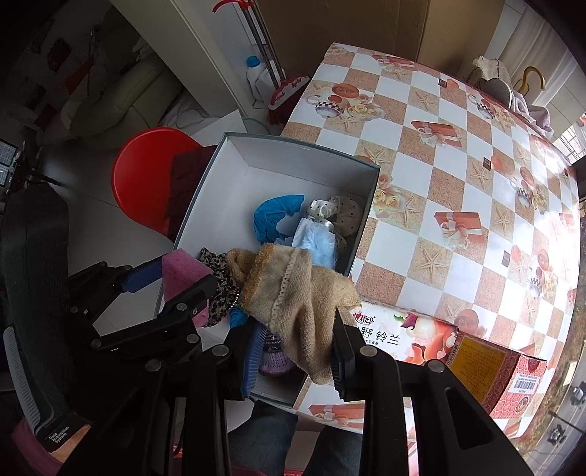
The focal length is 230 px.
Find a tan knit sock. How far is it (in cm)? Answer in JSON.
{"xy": [293, 293], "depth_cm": 9.3}
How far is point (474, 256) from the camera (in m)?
0.277
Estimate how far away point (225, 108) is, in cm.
97.3
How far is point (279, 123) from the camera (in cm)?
85.1
